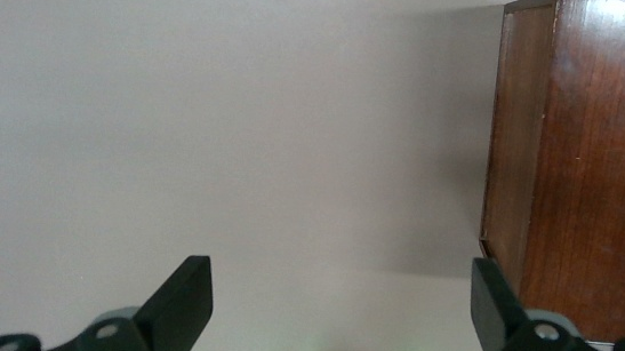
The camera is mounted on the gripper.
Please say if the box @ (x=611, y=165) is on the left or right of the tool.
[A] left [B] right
[B] right
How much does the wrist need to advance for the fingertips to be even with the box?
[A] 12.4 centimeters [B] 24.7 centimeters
[B] 24.7 centimeters
